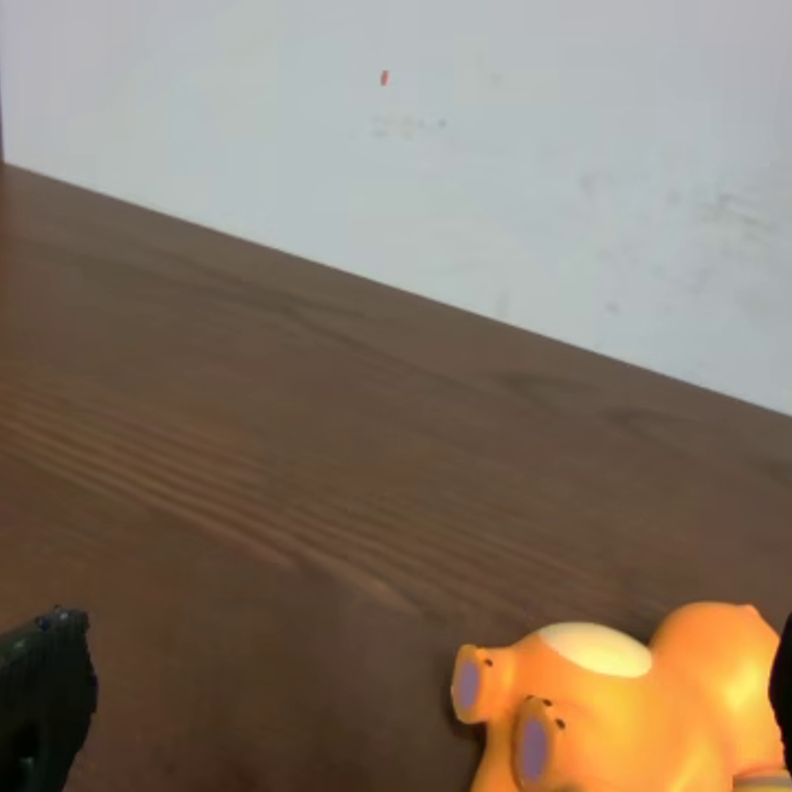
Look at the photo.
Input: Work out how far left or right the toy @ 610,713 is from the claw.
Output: Right by 5.8cm
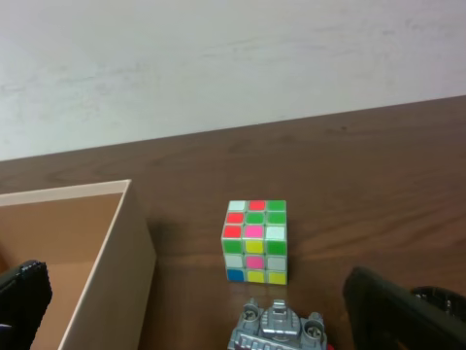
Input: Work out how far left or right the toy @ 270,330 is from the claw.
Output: Right by 4.7cm
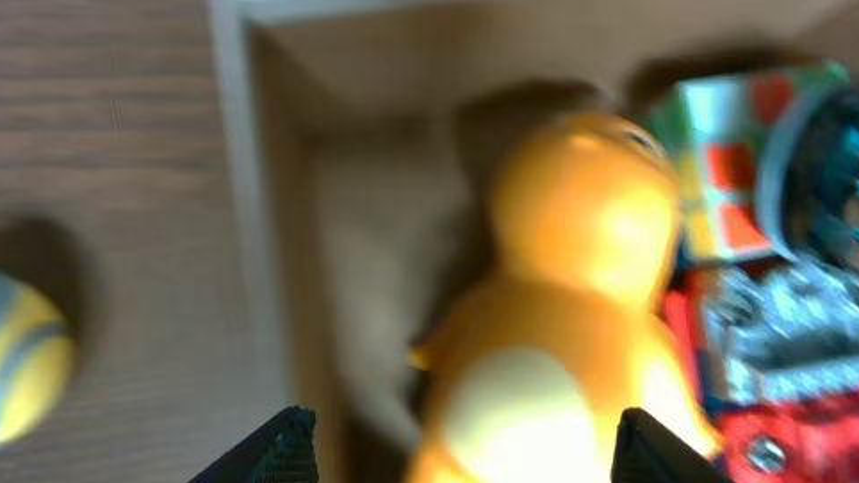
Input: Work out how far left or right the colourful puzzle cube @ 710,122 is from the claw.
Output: Right by 8.2cm
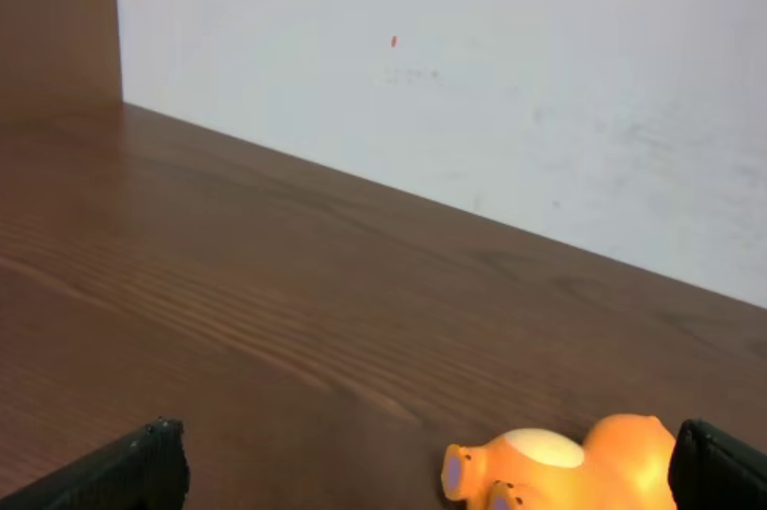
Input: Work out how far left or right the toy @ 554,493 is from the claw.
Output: Right by 5.8cm
